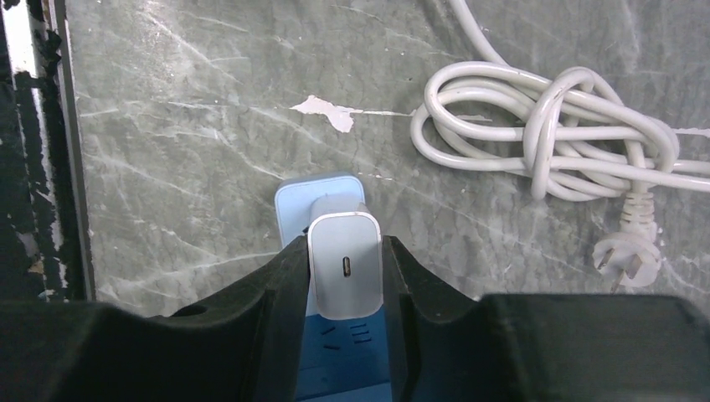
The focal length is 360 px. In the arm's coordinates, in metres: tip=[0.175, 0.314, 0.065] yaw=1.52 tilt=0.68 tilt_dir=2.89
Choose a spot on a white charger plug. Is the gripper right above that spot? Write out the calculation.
White charger plug: at (345, 273)
Going straight down, the gripper lands at: (347, 244)
Error right in the image ≈ -0.002 m
Error up in the image ≈ -0.007 m
Image right, in the arm's axes = (cos(yaw), sin(yaw)) = (cos(1.52), sin(1.52)) = (0.051, 0.999)
Image up, in the arm's axes = (-sin(yaw), cos(yaw)) = (-0.999, 0.051)
Move = error right × image right + error up × image up = -0.002 × (0.051, 0.999) + (-0.007) × (-0.999, 0.051) = (0.007, -0.002) m
Target = tip + move = (0.175, 0.314) + (0.007, -0.002) = (0.182, 0.312) m
Length of the move = √(0.007² + (-0.002)²) = 0.007 m
Lined up (within 0.02 m)? 0.007 < 0.02, so yes
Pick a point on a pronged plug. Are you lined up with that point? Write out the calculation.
Pronged plug: at (624, 251)
Going straight down, the gripper lands at: (347, 244)
Error right in the image ≈ 0.166 m
Error up in the image ≈ -0.025 m
Image right, in the arm's axes = (cos(yaw), sin(yaw)) = (cos(1.52), sin(1.52)) = (0.051, 0.999)
Image up, in the arm's axes = (-sin(yaw), cos(yaw)) = (-0.999, 0.051)
Move = error right × image right + error up × image up = 0.166 × (0.051, 0.999) + (-0.025) × (-0.999, 0.051) = (0.033, 0.165) m
Target = tip + move = (0.175, 0.314) + (0.033, 0.165) = (0.208, 0.479) m
Length of the move = √(0.033² + 0.165²) = 0.168 m
Lined up (within 0.02 m)? 0.168 ≥ 0.02, so no
